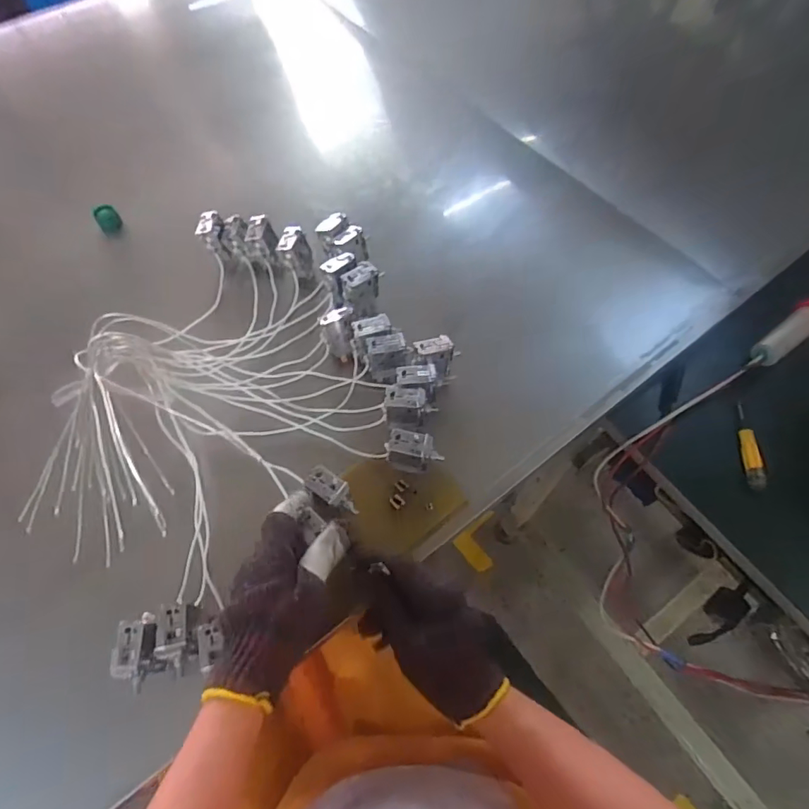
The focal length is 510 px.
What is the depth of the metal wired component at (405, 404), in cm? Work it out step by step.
Endpoints: (383, 406), (428, 406)
True span ~ 4.6 cm
Apparent span = 428 - 383 = 45 px
Depth = focal length * true span / apparent span = 510 * 4.6 / 45 = 52.1 cm
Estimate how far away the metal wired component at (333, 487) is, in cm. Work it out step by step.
Endpoints: (304, 478), (357, 513)
True span ~ 5.6 cm
Apparent span = sqrt((357 - 304)**2 + (513 - 478)**2) = 64 px
Depth = focal length * true span / apparent span = 510 * 5.6 / 64 = 44.6 cm
